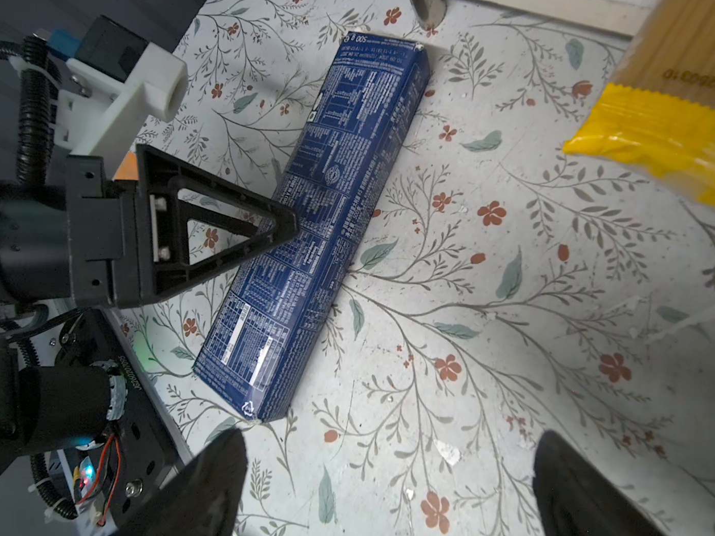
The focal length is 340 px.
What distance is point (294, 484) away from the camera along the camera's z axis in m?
0.244

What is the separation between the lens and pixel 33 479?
37.7cm

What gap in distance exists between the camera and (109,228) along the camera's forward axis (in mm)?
165

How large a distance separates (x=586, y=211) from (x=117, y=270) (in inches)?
9.39

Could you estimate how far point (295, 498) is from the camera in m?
0.242

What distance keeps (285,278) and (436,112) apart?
0.523 ft

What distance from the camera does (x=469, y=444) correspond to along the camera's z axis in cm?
19.6

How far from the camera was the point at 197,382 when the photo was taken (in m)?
0.307

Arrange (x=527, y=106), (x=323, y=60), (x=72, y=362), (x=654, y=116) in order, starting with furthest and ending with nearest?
1. (x=72, y=362)
2. (x=323, y=60)
3. (x=527, y=106)
4. (x=654, y=116)

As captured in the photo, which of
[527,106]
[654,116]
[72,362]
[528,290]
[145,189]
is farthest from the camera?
[72,362]

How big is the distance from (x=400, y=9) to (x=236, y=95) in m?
0.186

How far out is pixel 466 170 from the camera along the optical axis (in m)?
0.230

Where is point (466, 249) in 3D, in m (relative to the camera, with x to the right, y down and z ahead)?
(0.072, -0.012, 0.219)

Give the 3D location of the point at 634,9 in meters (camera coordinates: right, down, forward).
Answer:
(0.127, -0.110, 0.141)

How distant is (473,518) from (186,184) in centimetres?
21.9

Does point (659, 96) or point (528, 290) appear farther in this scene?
point (528, 290)

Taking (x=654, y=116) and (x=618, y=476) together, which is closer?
(x=654, y=116)

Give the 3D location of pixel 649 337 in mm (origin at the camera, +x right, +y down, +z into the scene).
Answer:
(150, 34, 164)

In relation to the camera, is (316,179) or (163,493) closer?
(163,493)

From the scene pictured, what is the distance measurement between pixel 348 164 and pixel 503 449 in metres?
0.190

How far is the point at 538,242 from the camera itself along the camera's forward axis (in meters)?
0.199

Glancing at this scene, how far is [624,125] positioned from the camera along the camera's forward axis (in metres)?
0.111
